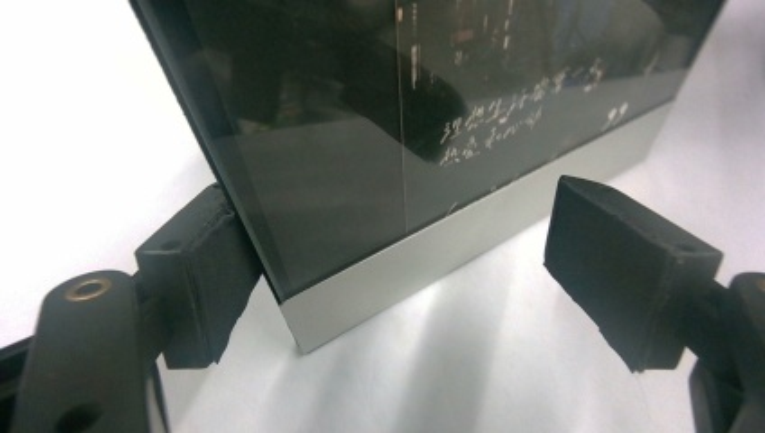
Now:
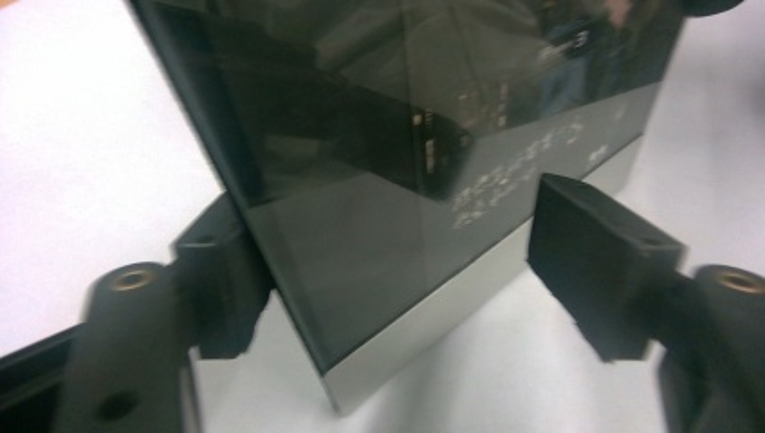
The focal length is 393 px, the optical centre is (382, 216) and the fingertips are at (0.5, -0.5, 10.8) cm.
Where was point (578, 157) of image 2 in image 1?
[595, 111]
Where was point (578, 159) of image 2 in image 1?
[595, 113]
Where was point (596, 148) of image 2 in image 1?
[617, 105]
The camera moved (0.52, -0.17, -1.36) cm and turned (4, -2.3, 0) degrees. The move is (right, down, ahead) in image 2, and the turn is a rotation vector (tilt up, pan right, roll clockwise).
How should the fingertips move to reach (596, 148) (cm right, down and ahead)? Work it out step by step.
In image 1: (617, 105)
Lens distortion: small
Without the rotation = (617, 105) rotated by (-4, 2.3, 0) degrees = (635, 132)
Disparity in x = 635 − 596 = 39 px
Pixels from centre = 635 − 382 = 253 px
Depth = (focal length × move right − pixels from centre × move ahead) / disparity = (393 × 0.52 − 253 × (-1.36)) / 39 = (204.36 − (-344.08)) / 39 = 548.44 / 39 = 14.1 cm
Right of the camera = (x − centre x) × depth / focal length = (596 − 382) × 14.1 / 393 = 7.7 cm
Down from the camera = (y − centre y) × depth / focal length = (148 − 216) × 14.1 / 393 = -2.4 cm
Offset = (right, down, depth) − fingertips = (7.7, -2.4, 14.1) − (0.5, -0.5, 10.8) = (7.2, -1.9, 3.3) cm
Would the fingertips close on that exact spot? no
